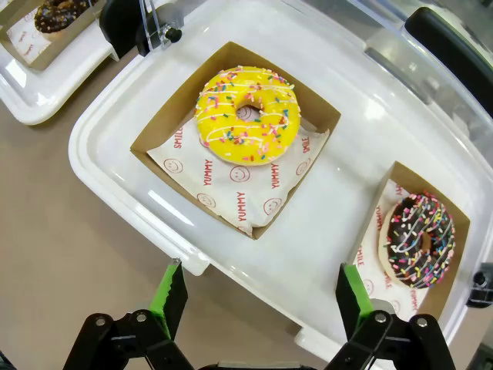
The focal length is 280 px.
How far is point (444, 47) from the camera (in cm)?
7.4
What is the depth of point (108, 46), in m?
0.240
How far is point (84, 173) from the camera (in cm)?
21.7
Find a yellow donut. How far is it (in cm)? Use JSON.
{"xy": [243, 142], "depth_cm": 22.4}
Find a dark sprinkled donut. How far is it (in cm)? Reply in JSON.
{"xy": [55, 15], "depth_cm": 23.2}
